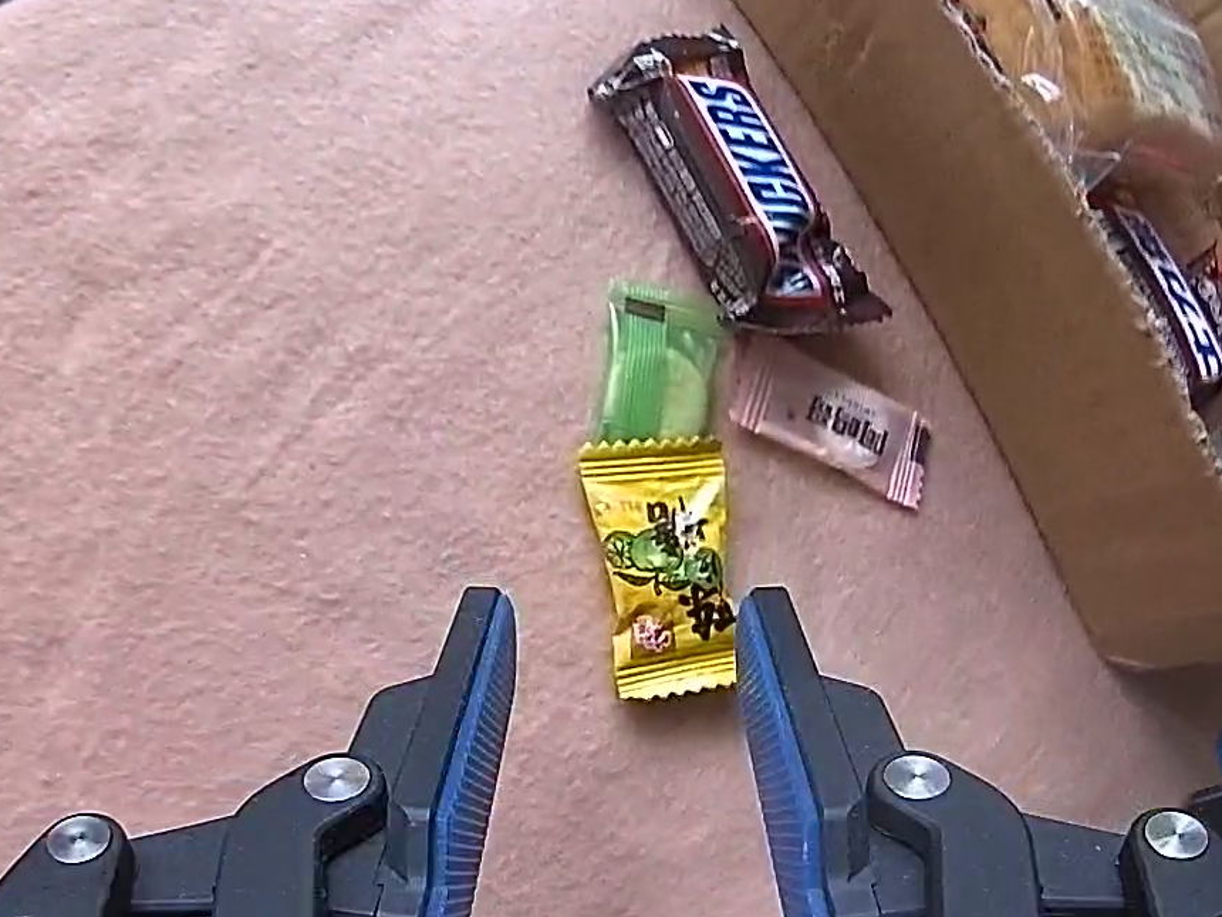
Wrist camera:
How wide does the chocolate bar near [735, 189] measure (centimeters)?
Roughly 3.0 centimeters
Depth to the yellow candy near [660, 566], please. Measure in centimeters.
Roughly 15.6 centimeters
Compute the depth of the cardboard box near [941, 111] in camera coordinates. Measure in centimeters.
Roughly 16.6 centimeters
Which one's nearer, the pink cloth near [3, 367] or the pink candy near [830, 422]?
The pink cloth
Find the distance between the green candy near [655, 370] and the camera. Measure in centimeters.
Roughly 17.2 centimeters
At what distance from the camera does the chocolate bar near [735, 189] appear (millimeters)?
Roughly 175 millimeters
